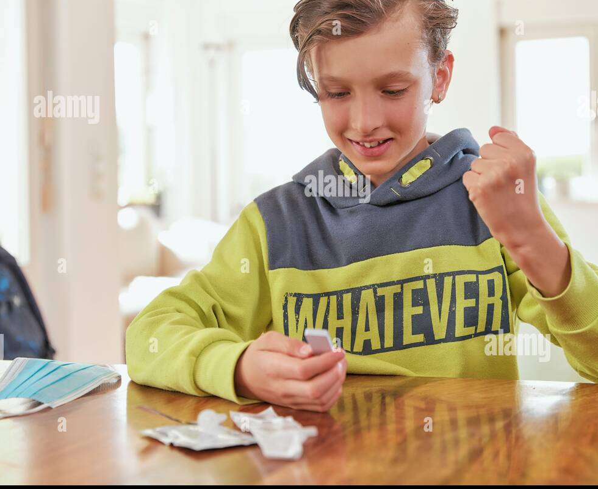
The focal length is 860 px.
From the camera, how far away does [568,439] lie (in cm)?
77

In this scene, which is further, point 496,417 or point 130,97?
point 130,97

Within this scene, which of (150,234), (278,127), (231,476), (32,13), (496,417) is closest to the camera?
(231,476)

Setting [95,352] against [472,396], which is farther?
[95,352]

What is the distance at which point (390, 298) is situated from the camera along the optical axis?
1.26 meters

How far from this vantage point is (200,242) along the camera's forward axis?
246 inches

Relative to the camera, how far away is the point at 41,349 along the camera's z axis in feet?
9.68

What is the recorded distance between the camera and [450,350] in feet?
4.03

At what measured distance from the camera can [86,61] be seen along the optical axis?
3.69m

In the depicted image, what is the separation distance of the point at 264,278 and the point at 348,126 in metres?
0.28

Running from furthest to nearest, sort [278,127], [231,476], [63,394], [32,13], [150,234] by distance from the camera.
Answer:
1. [278,127]
2. [150,234]
3. [32,13]
4. [63,394]
5. [231,476]

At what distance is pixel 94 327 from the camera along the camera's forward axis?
3.80 metres

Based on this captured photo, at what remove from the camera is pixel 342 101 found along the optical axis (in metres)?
1.21

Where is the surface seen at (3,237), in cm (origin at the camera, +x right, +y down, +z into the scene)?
(-121, -3, 359)

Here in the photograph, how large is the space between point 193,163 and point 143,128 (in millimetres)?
613

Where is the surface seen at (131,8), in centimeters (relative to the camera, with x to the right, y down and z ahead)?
(-132, -185, 676)

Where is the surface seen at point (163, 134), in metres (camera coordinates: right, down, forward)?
(-1.13, -0.92, 7.19)

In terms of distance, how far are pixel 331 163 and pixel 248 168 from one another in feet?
19.9

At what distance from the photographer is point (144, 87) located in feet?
23.1

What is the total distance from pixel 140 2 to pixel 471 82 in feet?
8.84

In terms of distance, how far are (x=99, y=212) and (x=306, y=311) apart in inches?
107
